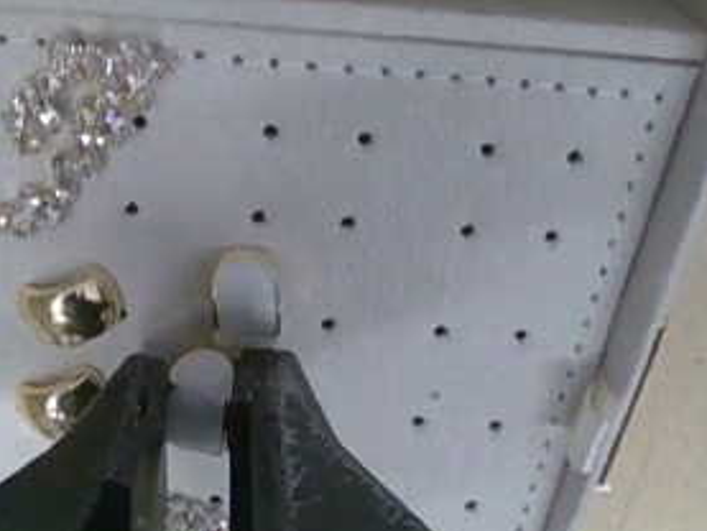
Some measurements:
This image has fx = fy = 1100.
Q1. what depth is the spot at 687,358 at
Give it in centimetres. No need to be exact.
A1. That's 28 cm.

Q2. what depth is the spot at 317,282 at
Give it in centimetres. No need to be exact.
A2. That's 15 cm.

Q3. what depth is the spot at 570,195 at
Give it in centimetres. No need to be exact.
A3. That's 15 cm.

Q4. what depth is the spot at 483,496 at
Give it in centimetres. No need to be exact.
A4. That's 17 cm.

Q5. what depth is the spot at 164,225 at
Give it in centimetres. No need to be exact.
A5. That's 14 cm.

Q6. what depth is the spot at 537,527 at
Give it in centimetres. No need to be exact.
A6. That's 18 cm.

